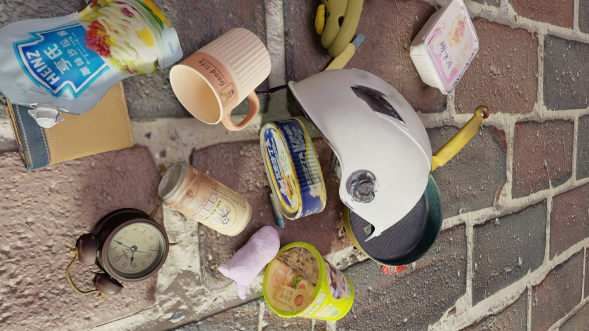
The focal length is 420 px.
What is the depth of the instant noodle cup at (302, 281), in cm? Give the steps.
Edge pixels: (262, 285), (353, 285)
Physical span ≈ 14.3 cm
Span in pixels = 353 - 262 = 91 px
Distance = focal length * physical span / span in pixels = 420 * 14.3 / 91 = 66.0 cm
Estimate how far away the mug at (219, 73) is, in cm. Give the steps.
Edge pixels: (184, 107), (268, 52)
Physical span ≈ 13.0 cm
Span in pixels = sqrt((268 - 184)^2 + (107 - 52)^2) = 100 px
Distance = focal length * physical span / span in pixels = 420 * 13.0 / 100 = 54.6 cm
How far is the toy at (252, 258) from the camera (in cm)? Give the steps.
Edge pixels: (226, 277), (276, 230)
Physical span ≈ 10.2 cm
Span in pixels = sqrt((276 - 226)^2 + (277 - 230)^2) = 69 px
Distance = focal length * physical span / span in pixels = 420 * 10.2 / 69 = 62.1 cm
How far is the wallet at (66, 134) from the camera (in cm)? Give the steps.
Edge pixels: (14, 136), (128, 112)
Physical span ≈ 12.7 cm
Span in pixels = sqrt((128 - 14)^2 + (136 - 112)^2) = 116 px
Distance = focal length * physical span / span in pixels = 420 * 12.7 / 116 = 46.0 cm
